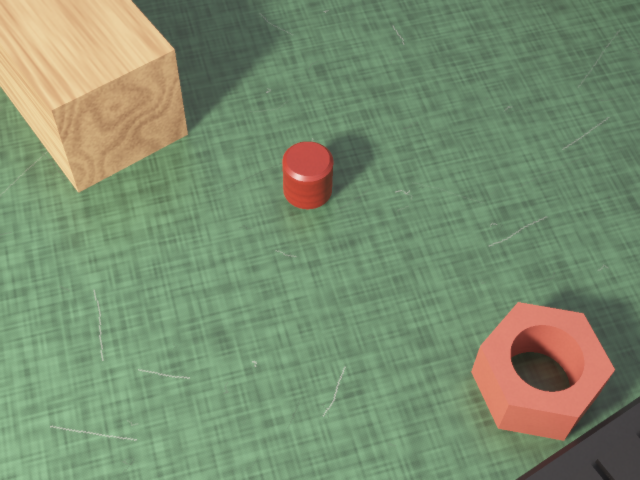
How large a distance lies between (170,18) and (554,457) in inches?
9.92

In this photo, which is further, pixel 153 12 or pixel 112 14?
pixel 153 12

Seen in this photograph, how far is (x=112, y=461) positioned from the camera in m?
0.32

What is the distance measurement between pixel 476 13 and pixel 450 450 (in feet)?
0.68

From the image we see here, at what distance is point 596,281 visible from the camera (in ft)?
1.17

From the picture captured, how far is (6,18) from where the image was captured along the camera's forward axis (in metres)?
0.36

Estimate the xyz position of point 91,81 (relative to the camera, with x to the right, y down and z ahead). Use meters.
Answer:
(-0.082, -0.057, 0.343)

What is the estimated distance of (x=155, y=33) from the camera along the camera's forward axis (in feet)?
1.17

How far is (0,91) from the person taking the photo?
0.40 meters

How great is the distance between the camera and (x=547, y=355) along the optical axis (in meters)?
0.34

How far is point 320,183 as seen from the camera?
36.0 cm

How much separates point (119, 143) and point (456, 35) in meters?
0.16

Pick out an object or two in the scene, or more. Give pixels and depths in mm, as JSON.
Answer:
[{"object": "nut", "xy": [550, 341], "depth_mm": 332}]

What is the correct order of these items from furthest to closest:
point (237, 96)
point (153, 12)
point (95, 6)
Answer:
1. point (153, 12)
2. point (237, 96)
3. point (95, 6)

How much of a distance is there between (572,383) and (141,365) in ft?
0.49

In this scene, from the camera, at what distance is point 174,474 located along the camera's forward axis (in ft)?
1.03

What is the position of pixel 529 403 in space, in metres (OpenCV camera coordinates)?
(0.067, 0.053, 0.308)

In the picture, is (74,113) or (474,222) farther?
(474,222)
